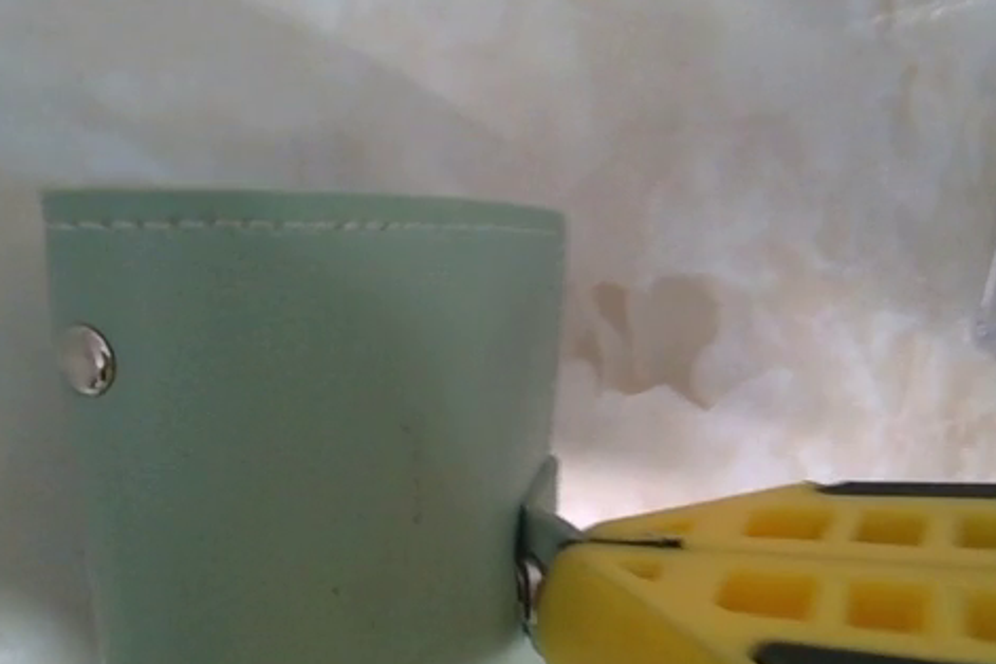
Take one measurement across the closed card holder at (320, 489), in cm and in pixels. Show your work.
Actual size ≈ 5.4 cm
Edges: (85, 536), (514, 536)
Size in the image = 514 - 85 = 429 px
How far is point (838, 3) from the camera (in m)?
0.190
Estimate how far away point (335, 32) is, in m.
0.118
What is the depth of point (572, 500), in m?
0.167
